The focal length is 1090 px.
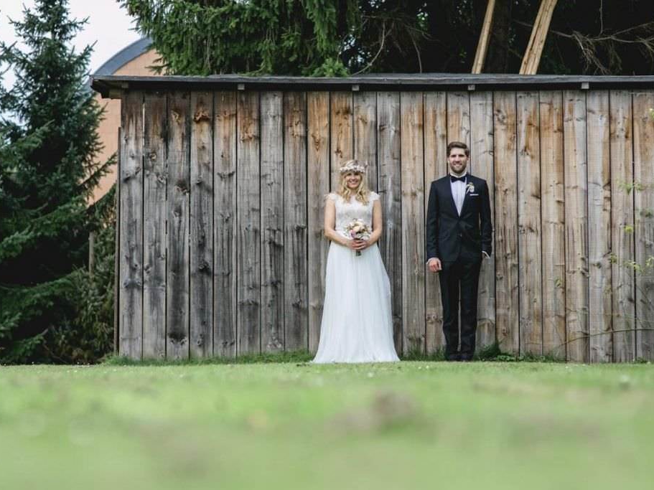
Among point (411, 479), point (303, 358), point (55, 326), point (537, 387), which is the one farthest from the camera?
point (55, 326)

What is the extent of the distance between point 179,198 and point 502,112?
3297 millimetres

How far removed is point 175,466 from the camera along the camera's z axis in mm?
2698

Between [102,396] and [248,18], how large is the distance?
34.1 ft

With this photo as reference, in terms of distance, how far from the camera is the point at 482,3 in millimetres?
16148

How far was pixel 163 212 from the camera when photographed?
35.2ft

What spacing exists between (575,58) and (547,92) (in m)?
5.73

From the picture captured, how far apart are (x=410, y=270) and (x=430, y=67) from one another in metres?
6.42

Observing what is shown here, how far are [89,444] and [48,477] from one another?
54cm

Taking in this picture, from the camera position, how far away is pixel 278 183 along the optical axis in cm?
1074

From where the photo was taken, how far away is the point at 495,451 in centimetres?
300

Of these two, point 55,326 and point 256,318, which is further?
point 55,326

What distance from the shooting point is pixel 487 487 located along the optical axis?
246cm

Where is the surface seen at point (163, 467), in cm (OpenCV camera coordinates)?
(-40, 55, 269)

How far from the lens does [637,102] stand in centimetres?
1070

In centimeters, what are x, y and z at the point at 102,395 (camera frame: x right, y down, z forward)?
(-96, 65, 466)

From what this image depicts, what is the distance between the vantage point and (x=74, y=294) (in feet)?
47.2

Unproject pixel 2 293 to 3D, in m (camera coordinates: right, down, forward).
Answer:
(-4.24, 0.63, 14.21)

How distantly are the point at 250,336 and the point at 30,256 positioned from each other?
538 centimetres

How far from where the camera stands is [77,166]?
15.2 meters

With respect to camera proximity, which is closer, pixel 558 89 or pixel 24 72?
pixel 558 89

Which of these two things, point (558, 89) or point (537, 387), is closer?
point (537, 387)

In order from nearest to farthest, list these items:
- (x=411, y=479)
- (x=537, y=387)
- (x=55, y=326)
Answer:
1. (x=411, y=479)
2. (x=537, y=387)
3. (x=55, y=326)
